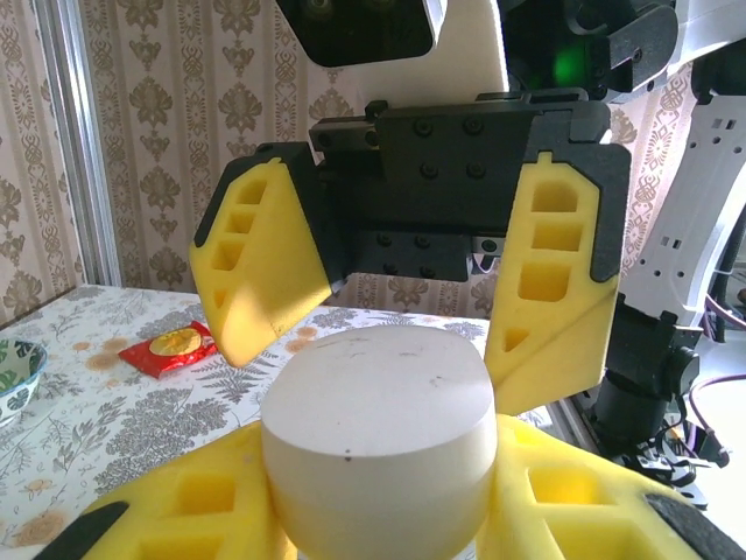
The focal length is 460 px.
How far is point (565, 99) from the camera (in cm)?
13.5
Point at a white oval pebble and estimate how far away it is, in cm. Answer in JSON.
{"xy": [375, 432], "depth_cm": 6.3}
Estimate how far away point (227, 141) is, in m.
0.711
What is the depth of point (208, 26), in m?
0.654
